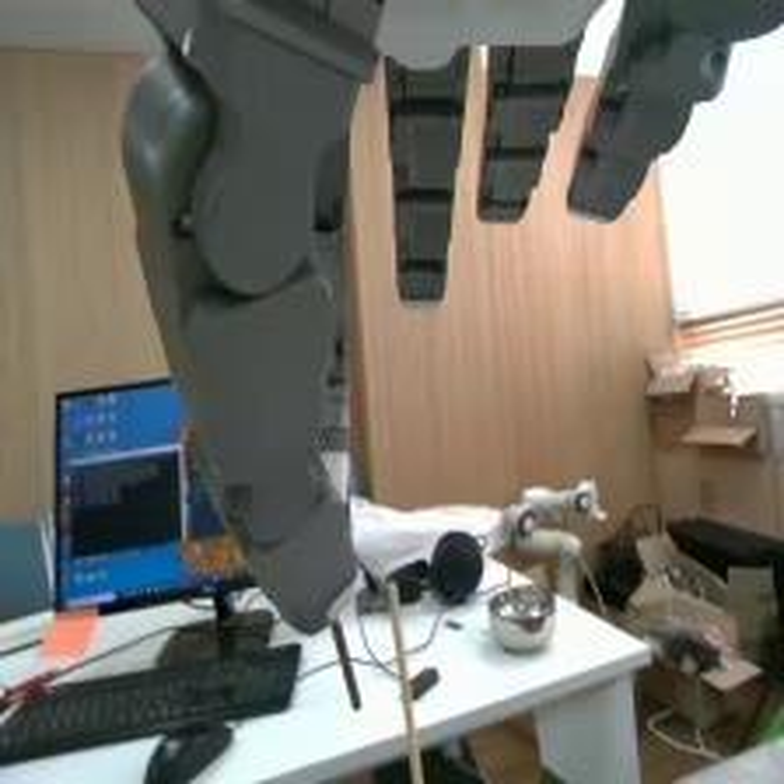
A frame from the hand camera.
> To slide the keyboard at column 68, row 715 to the horizontal centre of the photo, which way should it move, right or left?
right
> To push the keyboard at column 68, row 715 out of the shot without it ever being centred, should the camera turn left or right?
right
